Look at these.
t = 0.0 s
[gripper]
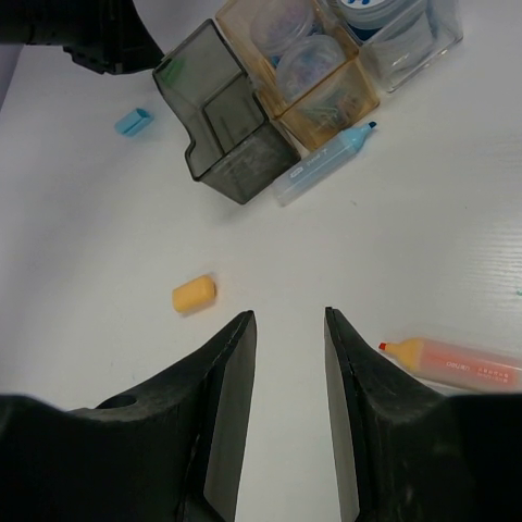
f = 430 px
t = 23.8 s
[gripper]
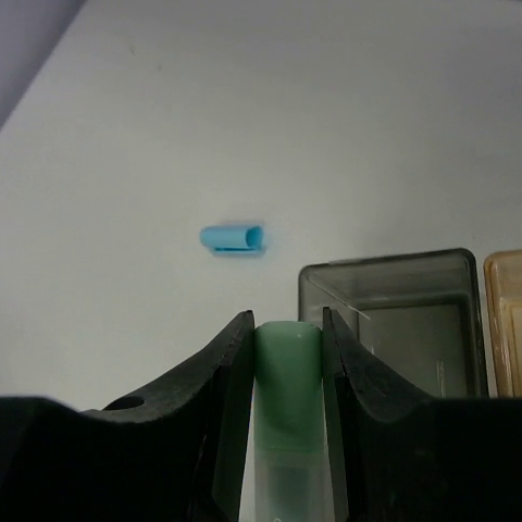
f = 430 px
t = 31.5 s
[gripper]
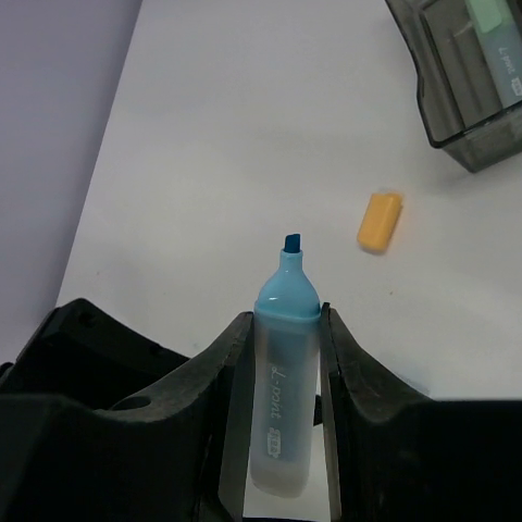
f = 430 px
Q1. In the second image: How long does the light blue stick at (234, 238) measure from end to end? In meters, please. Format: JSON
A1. {"answer_m": 0.045}

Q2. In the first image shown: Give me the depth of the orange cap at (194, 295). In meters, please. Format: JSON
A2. {"answer_m": 0.378}

